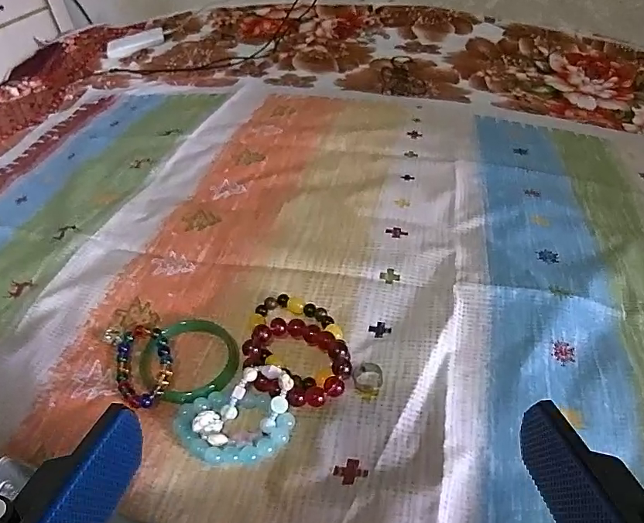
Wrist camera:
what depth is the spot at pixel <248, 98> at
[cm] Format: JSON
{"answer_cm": 71.1}
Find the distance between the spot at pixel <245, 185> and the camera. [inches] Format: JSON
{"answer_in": 20.1}
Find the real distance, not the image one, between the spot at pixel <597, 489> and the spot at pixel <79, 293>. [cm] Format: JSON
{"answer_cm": 40.5}
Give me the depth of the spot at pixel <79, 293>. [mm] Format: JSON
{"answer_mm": 377}
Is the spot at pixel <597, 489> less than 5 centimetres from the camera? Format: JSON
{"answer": false}
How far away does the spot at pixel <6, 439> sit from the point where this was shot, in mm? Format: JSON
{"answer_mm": 259}
